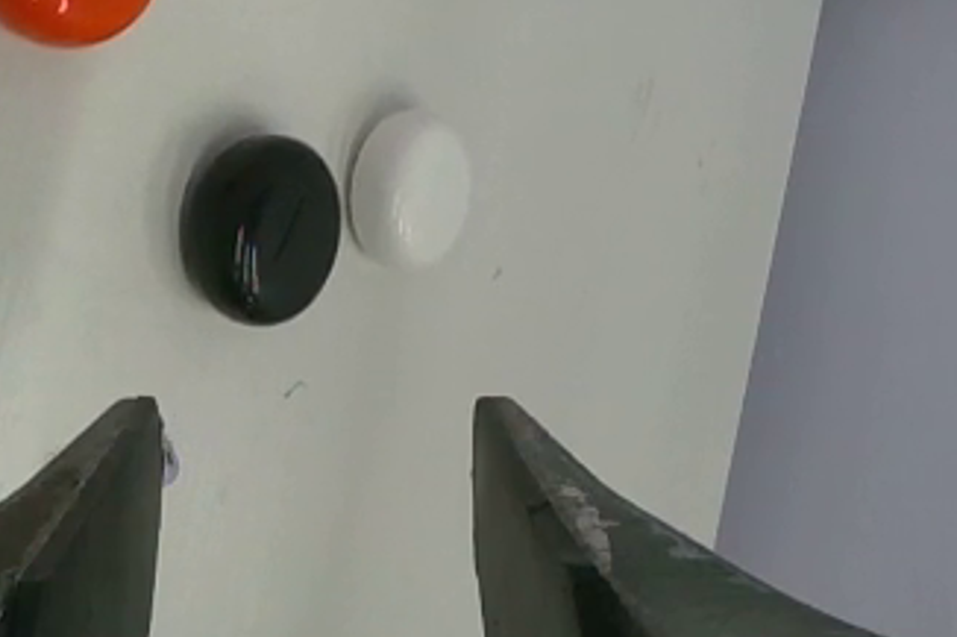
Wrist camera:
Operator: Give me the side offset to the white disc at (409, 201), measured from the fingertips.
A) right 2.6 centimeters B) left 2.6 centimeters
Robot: A
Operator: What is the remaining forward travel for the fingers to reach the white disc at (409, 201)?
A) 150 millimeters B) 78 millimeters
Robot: A
